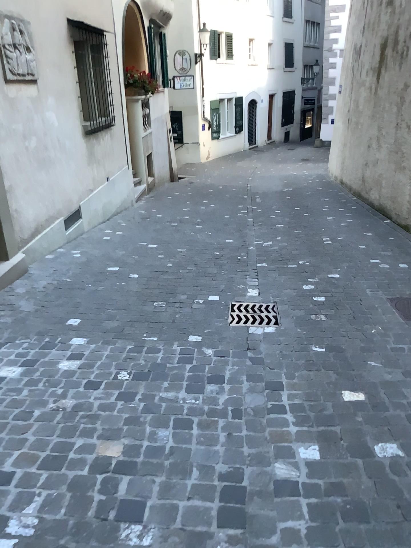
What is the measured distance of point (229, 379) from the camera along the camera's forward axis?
2.54 m

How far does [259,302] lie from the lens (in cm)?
376

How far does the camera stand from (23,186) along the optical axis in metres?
4.62

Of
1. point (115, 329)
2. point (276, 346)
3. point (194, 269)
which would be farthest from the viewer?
point (194, 269)

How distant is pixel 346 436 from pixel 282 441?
0.93 ft

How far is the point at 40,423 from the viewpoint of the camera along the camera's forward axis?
2.12 m

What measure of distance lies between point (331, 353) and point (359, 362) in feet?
0.61

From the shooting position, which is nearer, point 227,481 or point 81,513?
point 81,513

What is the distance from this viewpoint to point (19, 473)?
1.80 m

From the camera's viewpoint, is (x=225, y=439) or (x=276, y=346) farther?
(x=276, y=346)

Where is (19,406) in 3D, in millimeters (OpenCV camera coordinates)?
(-915, 685, 2256)

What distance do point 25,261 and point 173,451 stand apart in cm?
352

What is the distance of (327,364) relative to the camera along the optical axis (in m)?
2.67

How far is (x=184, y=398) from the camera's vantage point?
2.34 meters

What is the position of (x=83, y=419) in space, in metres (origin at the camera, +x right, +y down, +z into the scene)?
(-0.57, 0.71, 2.15)

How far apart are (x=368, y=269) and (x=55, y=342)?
9.69 feet

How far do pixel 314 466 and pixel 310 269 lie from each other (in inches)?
113

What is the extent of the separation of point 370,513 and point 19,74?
4.71m

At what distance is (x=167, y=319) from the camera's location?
3.41 meters

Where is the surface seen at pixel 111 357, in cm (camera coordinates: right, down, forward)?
(-57, 55, 279)

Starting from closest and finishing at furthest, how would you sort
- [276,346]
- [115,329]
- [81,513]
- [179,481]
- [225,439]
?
[81,513], [179,481], [225,439], [276,346], [115,329]

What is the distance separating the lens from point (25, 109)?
4.65 m
